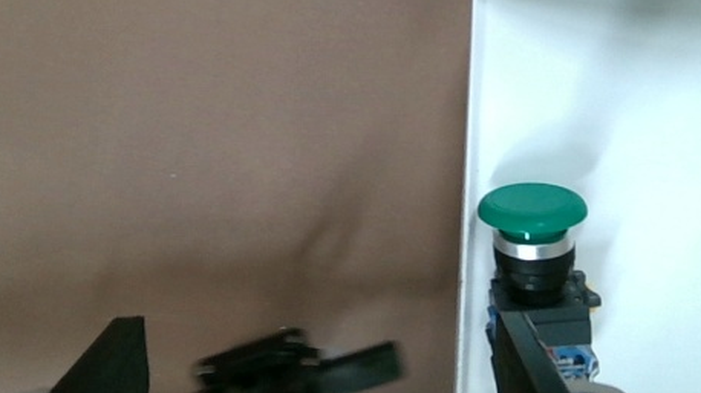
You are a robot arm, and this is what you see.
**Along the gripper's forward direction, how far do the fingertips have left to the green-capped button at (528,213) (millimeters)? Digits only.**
44

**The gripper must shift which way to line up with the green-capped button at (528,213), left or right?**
right

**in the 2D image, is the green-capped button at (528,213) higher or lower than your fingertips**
higher

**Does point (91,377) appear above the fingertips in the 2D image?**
no

